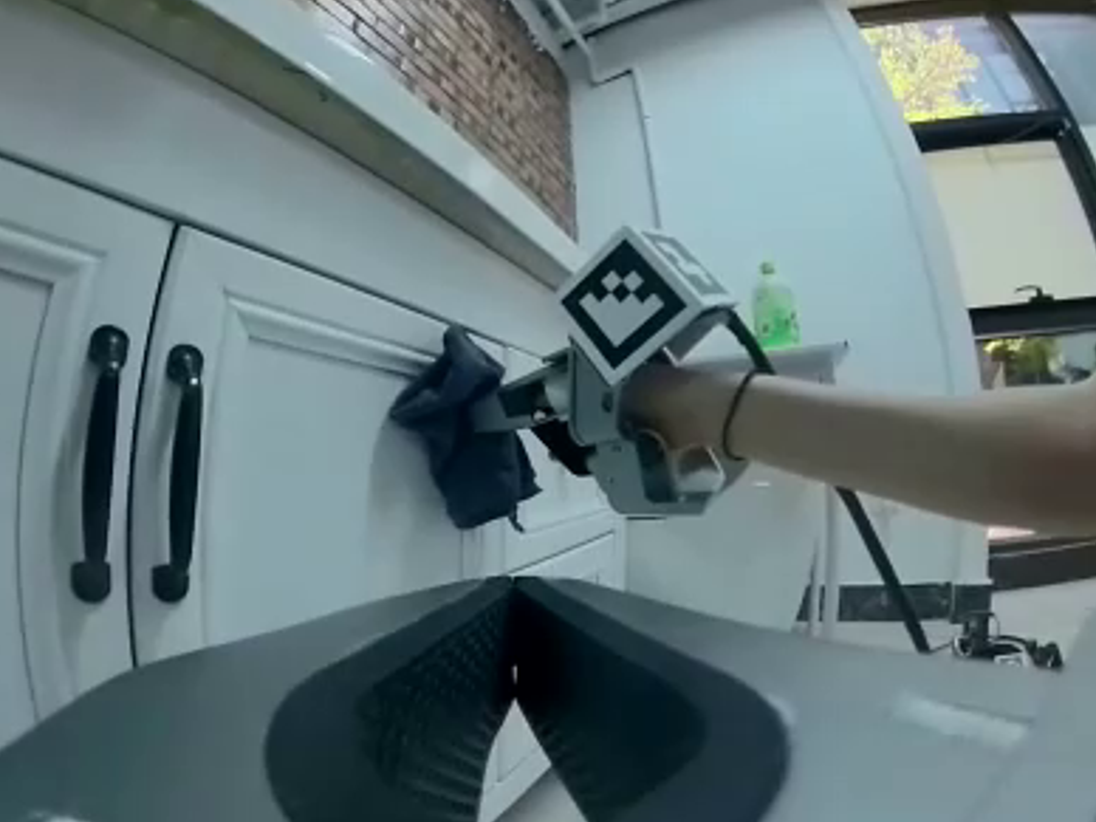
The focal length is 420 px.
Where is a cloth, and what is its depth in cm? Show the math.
Position in the image: (484, 475)
Opposite edges: (430, 365), (515, 511)
Size in pixels = sqrt((515 - 430)^2 + (511 - 365)^2) = 169 px
True size ≈ 13.1 cm
Distance = focal length * true size / size in pixels = 420 * 13.1 / 169 = 32.6 cm
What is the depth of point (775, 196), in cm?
137.0
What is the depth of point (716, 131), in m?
1.519
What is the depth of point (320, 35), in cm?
19.8
